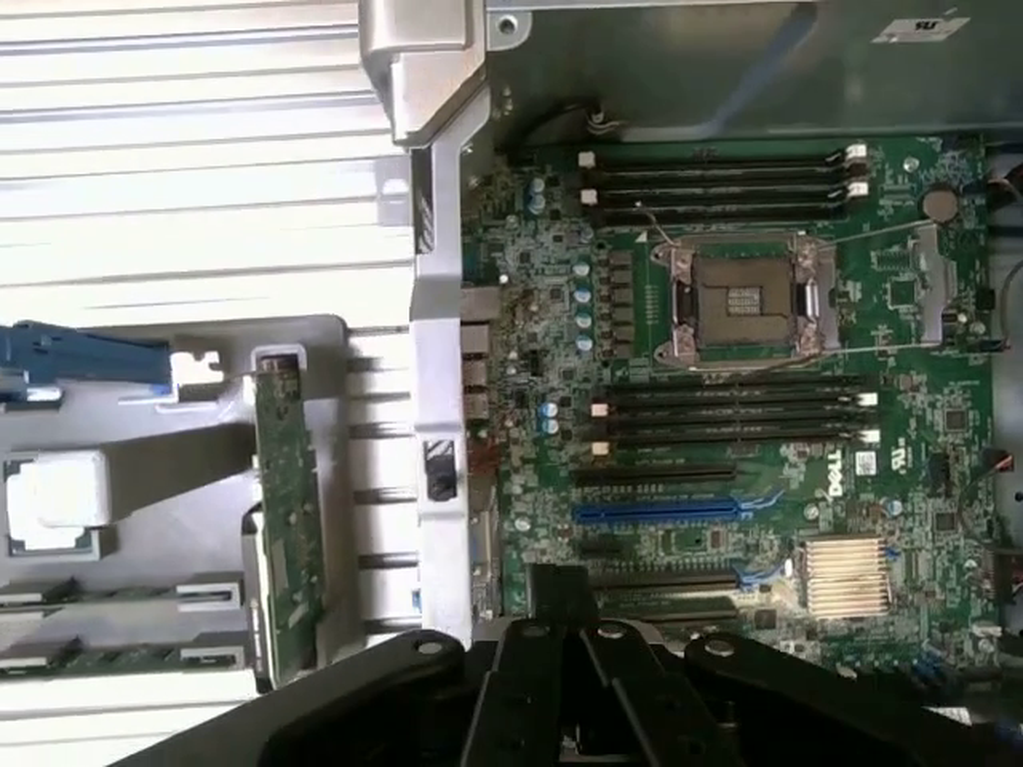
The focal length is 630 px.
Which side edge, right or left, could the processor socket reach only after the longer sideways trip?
left

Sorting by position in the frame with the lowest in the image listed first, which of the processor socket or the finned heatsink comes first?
the finned heatsink

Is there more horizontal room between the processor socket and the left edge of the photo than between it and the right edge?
yes

